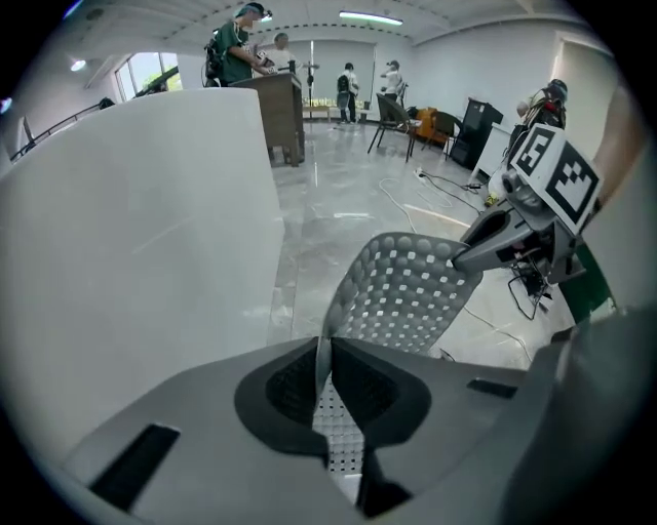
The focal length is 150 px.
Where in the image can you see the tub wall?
(134,237)

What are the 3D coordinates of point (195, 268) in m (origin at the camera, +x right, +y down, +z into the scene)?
(-0.188, 0.009, 0.185)

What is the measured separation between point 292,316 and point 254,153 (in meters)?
0.508

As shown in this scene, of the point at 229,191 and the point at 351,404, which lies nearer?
the point at 351,404

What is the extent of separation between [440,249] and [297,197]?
2.908 ft

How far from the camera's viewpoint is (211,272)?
22.3cm

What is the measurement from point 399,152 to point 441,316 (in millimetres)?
2186

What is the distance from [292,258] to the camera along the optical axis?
631 mm

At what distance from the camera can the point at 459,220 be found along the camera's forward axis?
820mm

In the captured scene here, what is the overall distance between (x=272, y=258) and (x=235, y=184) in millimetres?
307

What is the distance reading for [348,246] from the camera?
2.208 feet

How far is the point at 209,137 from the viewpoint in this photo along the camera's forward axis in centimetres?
17.6

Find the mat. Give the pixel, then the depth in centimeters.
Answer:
(406, 292), 20.4 centimeters

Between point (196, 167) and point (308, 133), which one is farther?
point (308, 133)

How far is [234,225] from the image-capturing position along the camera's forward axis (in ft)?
0.962

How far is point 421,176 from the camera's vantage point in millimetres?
1110

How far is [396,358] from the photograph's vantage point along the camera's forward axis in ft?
0.231

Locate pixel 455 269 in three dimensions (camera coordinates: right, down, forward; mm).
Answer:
(173, 9, 173)
